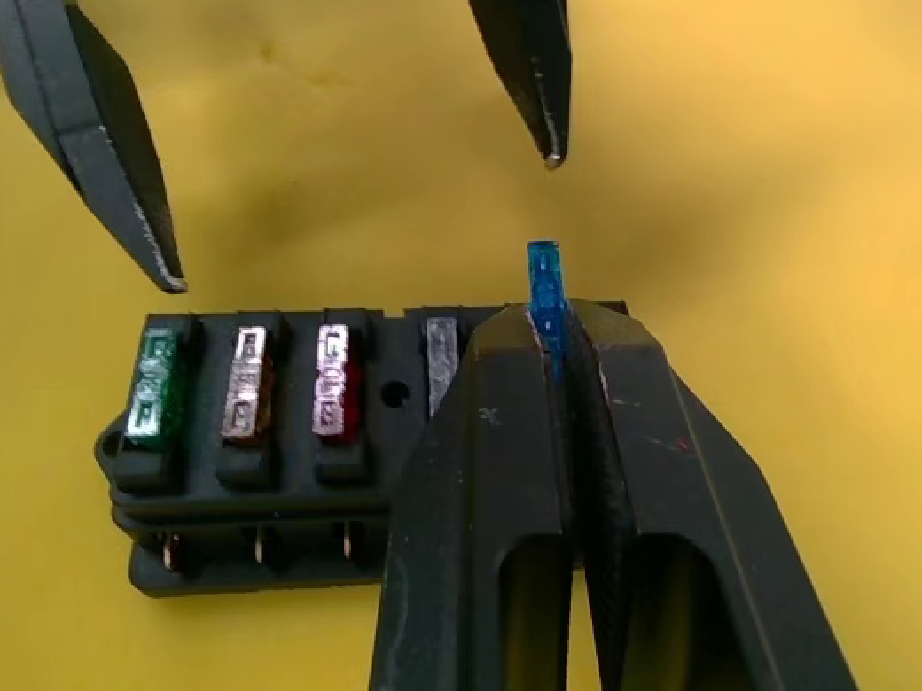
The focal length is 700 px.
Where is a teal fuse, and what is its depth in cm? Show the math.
Position in the image: (156, 397)
Edges: (148, 448), (172, 330)
Apparent size = √((172 - 148)² + (448 - 330)²) = 120 px
Actual size ≈ 2.1 cm
Distance from the camera = focal length × actual size / apparent size = 700 × 2.1 / 120 = 12.2 cm
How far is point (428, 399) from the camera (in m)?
0.123
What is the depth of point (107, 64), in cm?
12.5
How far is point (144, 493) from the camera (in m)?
0.114
